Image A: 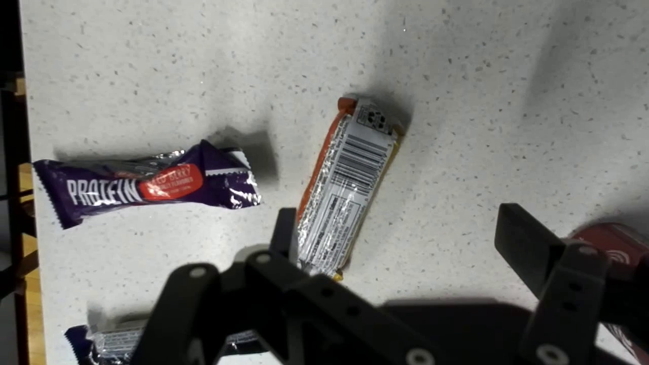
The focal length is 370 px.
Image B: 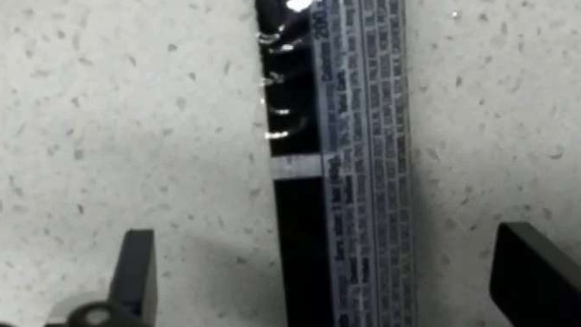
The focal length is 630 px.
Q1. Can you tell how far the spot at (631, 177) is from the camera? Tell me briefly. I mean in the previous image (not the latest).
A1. 9.4 inches from the camera.

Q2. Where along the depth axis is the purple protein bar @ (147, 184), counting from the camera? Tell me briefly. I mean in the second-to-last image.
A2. Somewhere near 8.6 inches.

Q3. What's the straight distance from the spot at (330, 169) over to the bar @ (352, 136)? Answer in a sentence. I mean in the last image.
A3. I get 0.4 inches.

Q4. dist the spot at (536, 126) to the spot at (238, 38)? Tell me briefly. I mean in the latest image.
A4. Looks like 3.5 inches.

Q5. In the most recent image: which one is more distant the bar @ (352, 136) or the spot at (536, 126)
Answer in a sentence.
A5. The spot at (536, 126) is further away.

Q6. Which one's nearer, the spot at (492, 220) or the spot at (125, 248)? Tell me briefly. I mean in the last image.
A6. Looks like the spot at (125, 248).

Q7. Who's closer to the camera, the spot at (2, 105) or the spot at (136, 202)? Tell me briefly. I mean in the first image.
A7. The spot at (136, 202).

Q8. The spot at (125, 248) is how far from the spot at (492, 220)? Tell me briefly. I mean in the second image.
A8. Around 4.4 inches.

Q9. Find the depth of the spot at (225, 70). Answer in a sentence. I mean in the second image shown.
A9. It's 7.0 inches away.

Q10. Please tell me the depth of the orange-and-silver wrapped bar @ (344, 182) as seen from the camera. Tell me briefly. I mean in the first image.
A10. Approximately 8.8 inches.

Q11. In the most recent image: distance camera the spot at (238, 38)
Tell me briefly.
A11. Roughly 6.9 inches.

